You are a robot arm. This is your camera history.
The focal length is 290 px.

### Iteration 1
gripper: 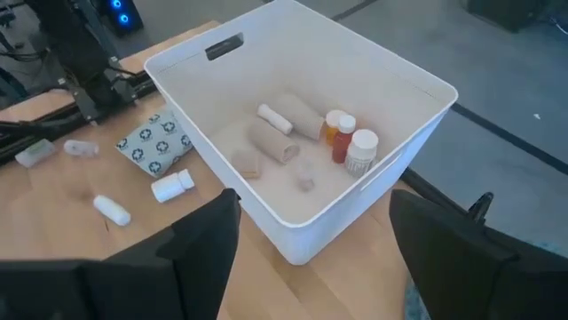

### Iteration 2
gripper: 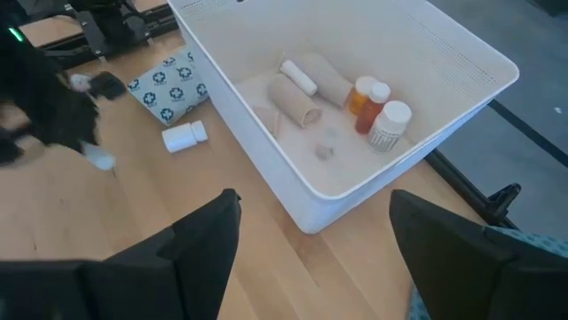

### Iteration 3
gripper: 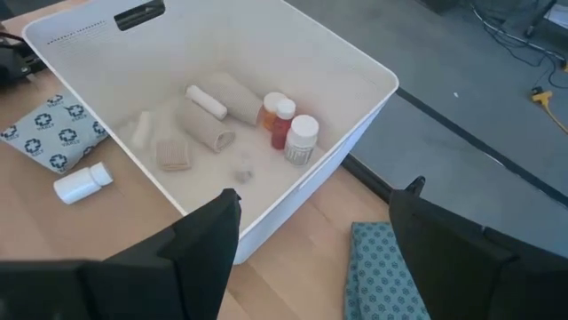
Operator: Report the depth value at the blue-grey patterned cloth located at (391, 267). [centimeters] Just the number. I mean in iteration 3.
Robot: 41.7
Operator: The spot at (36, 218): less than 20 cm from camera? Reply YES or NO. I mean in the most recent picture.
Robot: NO
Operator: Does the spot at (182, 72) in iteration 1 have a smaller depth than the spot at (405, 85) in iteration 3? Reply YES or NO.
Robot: YES
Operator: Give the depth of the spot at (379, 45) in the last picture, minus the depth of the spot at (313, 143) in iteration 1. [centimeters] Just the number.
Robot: 147.8
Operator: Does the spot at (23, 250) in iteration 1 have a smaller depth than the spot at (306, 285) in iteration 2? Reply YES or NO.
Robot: NO
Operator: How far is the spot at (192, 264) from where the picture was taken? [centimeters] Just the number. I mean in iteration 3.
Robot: 7.2
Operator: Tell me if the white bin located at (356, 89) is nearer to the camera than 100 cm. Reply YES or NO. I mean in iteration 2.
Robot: YES
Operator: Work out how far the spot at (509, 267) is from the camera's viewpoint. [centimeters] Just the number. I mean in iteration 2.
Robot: 5.7
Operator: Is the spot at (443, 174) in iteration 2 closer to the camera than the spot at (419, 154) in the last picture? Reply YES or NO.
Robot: YES
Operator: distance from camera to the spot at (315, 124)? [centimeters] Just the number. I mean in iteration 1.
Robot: 59.1
